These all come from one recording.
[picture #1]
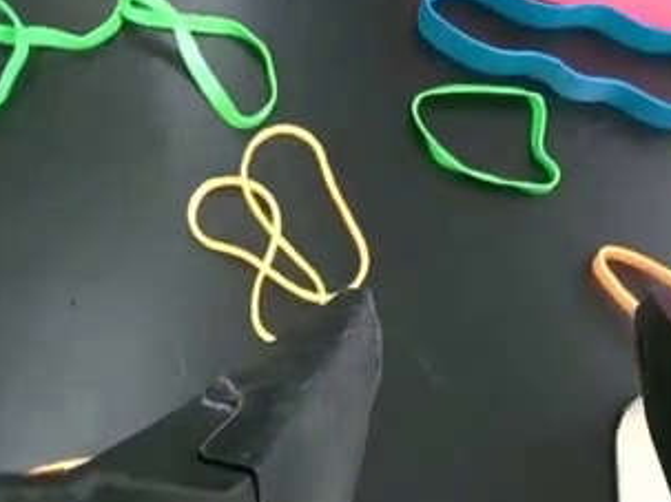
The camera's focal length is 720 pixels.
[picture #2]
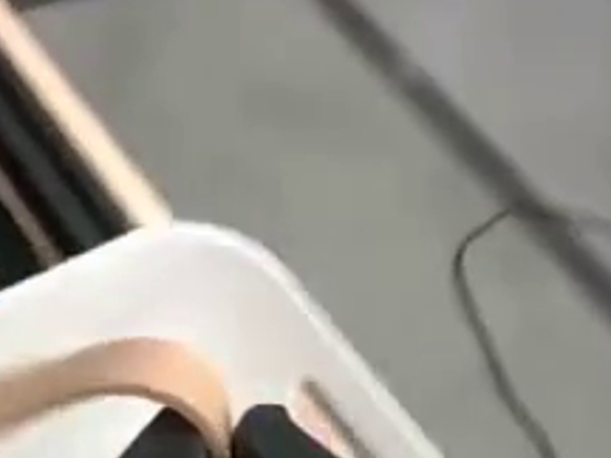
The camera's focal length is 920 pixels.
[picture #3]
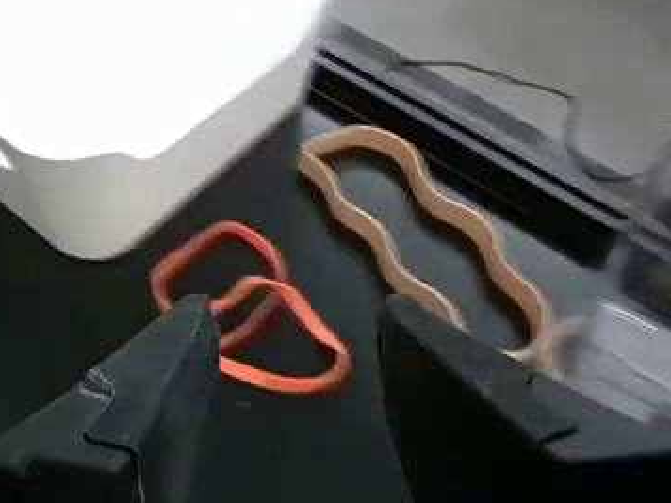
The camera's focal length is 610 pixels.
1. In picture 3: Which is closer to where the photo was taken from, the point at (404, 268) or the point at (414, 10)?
The point at (404, 268).
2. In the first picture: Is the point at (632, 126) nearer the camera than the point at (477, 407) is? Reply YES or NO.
NO.
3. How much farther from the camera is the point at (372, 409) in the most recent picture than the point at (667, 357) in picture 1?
17.6 centimeters.
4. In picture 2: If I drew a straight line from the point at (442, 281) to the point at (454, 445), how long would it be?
28.2 centimeters.
